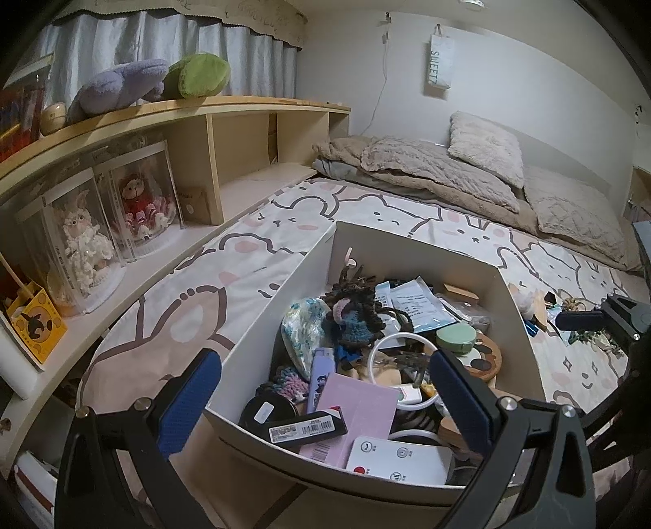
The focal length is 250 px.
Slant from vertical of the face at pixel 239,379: 3 deg
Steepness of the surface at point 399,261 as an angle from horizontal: 84 deg
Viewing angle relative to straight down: 55 deg
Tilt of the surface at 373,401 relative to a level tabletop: 14 deg
